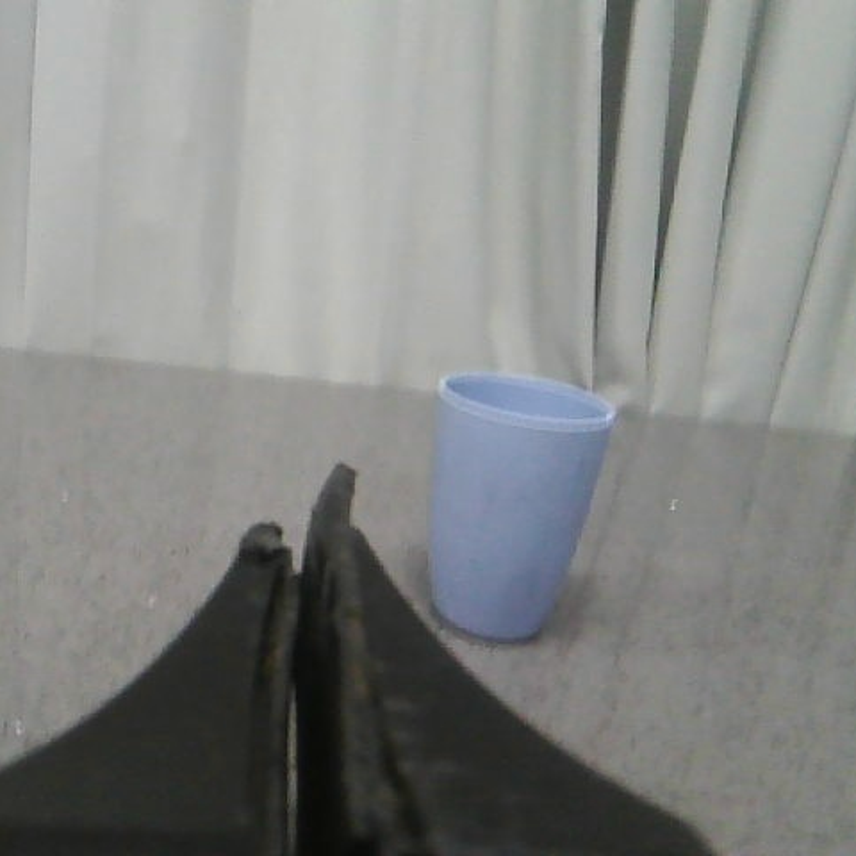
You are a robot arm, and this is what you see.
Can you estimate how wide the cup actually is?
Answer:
about 67 millimetres
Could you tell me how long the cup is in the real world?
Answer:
about 126 millimetres
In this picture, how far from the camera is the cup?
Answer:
about 365 millimetres
